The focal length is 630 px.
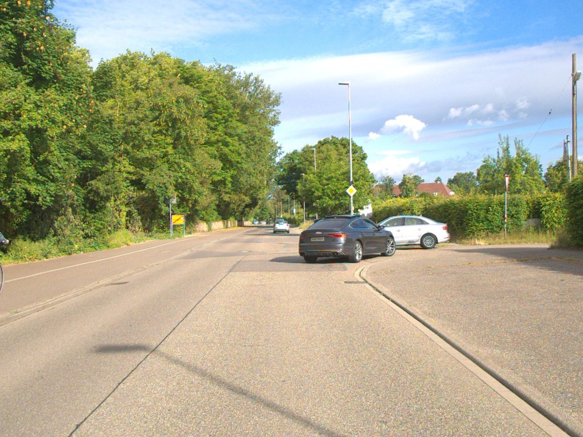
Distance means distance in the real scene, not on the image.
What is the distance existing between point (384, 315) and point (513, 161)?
105 ft

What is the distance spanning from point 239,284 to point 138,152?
113 ft

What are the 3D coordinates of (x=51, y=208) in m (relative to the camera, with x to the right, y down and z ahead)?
(-10.30, -0.42, 26.92)

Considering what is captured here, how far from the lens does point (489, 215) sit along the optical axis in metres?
29.1

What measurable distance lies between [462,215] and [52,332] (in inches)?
964

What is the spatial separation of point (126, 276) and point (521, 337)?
1332cm

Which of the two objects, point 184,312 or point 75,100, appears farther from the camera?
point 75,100

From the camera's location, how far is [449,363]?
6640 mm

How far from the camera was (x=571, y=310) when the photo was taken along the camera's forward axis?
361 inches

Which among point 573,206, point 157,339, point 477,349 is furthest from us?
point 573,206

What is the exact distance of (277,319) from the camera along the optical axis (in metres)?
9.46

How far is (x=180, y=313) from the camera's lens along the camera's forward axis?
1031 centimetres

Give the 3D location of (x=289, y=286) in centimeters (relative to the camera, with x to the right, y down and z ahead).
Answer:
(-5, 143, 1367)

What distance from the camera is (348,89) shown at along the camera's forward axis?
33.2 metres

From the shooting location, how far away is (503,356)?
22.4ft

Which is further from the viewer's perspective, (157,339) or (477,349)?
(157,339)

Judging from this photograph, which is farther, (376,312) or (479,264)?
(479,264)

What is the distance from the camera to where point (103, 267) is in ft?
69.3

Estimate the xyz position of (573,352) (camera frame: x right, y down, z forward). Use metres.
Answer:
(3.03, 1.38, 6.76)

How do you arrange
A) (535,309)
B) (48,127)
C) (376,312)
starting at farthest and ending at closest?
(48,127), (376,312), (535,309)

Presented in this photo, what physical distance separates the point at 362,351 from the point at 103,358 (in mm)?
2978

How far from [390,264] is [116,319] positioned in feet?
31.4

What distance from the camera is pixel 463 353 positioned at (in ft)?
23.3
